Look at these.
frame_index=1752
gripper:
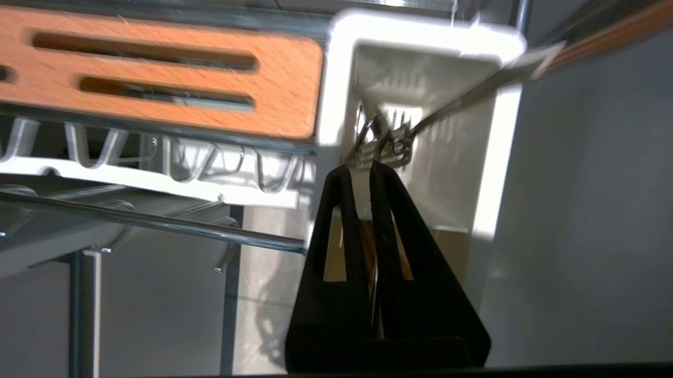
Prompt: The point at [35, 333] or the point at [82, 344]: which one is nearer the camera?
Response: the point at [35, 333]

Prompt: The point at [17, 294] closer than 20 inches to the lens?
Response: yes

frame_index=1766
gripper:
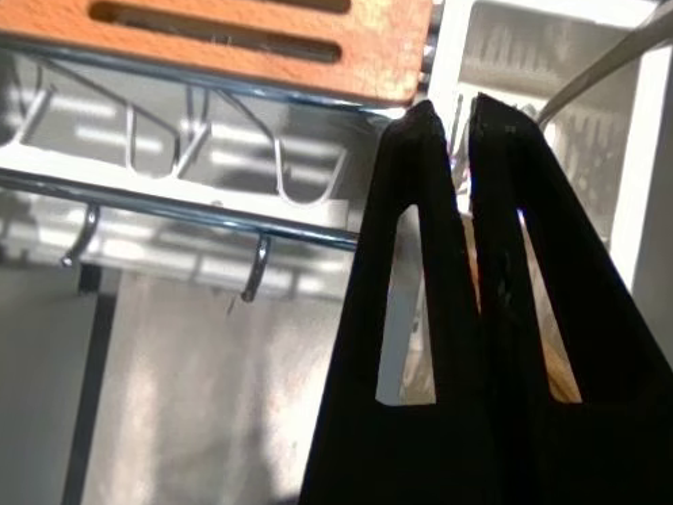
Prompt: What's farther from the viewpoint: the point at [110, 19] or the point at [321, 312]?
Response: the point at [321, 312]

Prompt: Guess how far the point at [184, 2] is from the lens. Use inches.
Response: about 11.2 inches

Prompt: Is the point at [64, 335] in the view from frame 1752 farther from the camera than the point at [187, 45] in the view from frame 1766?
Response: yes

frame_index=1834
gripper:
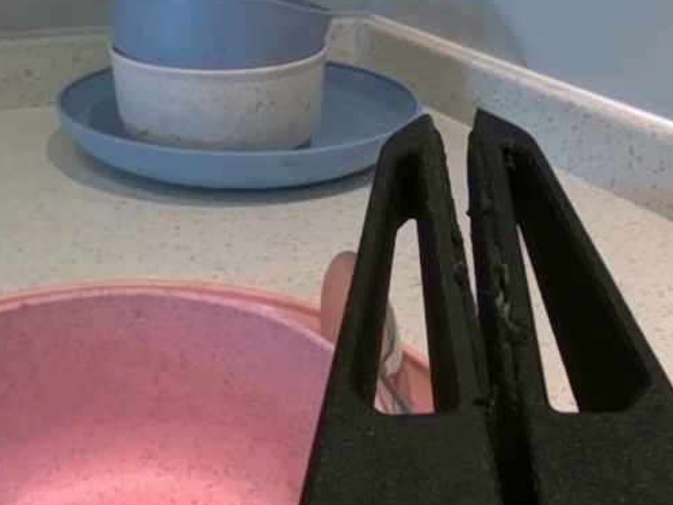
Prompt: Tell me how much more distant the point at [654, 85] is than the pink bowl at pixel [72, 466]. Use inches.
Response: about 6.8 inches

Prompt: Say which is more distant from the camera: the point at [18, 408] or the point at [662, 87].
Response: the point at [662, 87]

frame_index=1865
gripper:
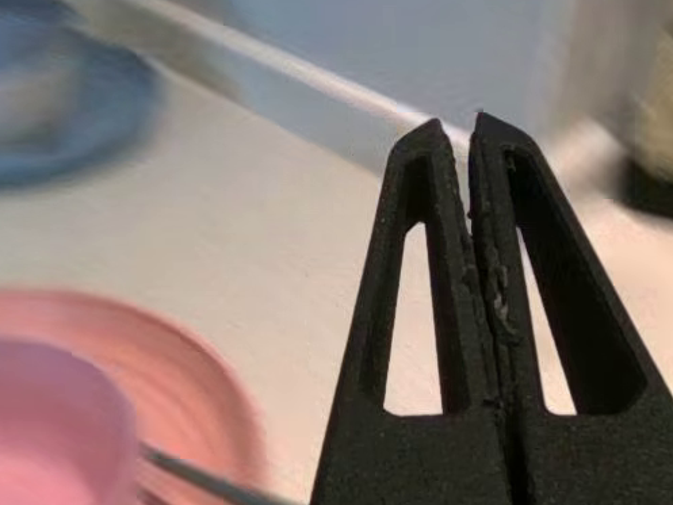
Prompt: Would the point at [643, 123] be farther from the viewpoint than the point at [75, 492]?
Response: yes

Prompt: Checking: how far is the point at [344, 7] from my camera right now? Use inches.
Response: about 19.2 inches

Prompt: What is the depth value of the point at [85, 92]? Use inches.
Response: about 20.6 inches

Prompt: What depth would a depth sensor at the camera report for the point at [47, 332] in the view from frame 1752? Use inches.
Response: about 12.3 inches

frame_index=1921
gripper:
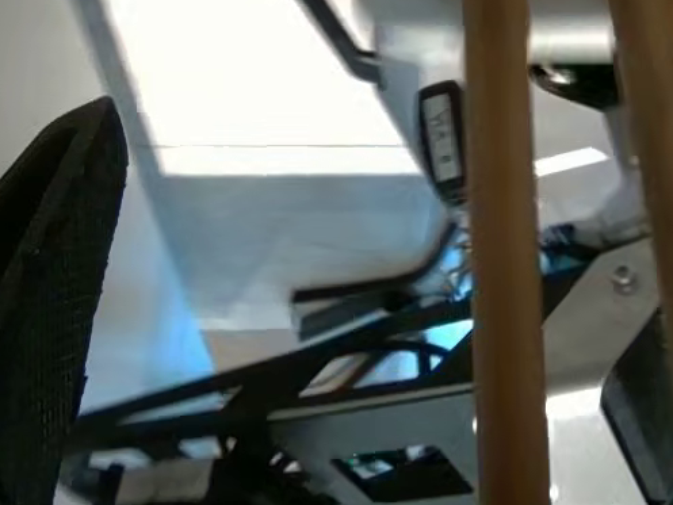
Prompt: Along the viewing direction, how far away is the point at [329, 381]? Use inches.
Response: about 15.1 inches

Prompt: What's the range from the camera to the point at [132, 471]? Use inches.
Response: about 16.9 inches

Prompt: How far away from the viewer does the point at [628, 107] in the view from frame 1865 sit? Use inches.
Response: about 20.1 inches

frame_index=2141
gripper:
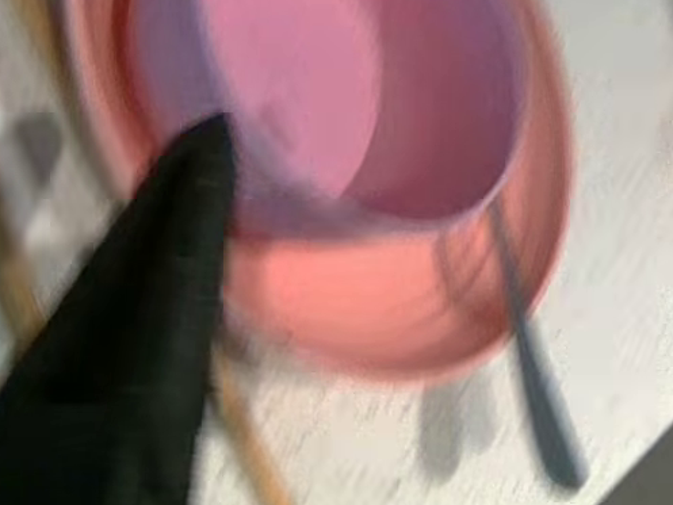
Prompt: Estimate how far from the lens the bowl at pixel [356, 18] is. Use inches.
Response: about 10.2 inches

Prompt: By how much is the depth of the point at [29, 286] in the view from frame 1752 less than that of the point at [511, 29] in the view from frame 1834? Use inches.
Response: 6.9 inches

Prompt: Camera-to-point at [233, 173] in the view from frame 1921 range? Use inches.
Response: about 45.5 inches

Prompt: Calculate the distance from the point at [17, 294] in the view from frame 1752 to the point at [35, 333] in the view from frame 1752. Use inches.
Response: about 1.7 inches

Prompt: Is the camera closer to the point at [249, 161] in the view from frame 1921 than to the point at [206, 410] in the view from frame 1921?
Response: no

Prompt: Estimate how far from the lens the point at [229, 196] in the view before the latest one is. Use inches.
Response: about 47.6 inches

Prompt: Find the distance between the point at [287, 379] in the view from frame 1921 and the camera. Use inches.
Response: about 15.5 inches

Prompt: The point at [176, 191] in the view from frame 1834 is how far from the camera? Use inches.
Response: about 16.3 inches

